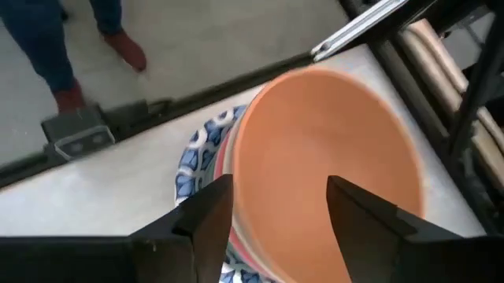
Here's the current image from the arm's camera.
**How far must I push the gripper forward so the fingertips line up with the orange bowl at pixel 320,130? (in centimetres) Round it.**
approximately 10 centimetres

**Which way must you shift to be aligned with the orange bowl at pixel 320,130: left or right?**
right

